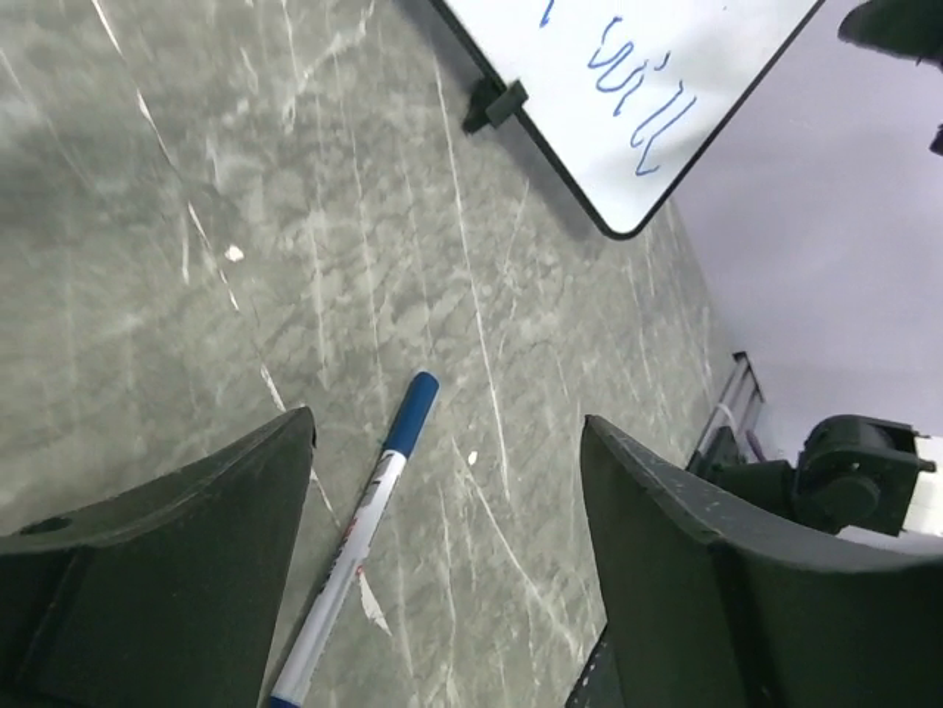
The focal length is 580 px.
**Question:** Please say if the board near (634, 81) is on the left or right of the tool. Return JSON.
**Answer:** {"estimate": "right"}

**Question:** Left/right offset of the blue marker cap near (410, 416) with respect to the end effector in inches? Return JSON. Use signs: + is right.
**Answer:** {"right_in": -0.8}

**Question:** Given the gripper's current pointing direction, how far ahead of the fingertips is the board near (634, 81) in inches? Return JSON.
**Answer:** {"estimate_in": 12.1}

**Question:** How far ahead of your fingertips is the blue marker cap near (410, 416), counting only the way the gripper faces in inches? Return JSON.
**Answer:** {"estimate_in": 2.2}

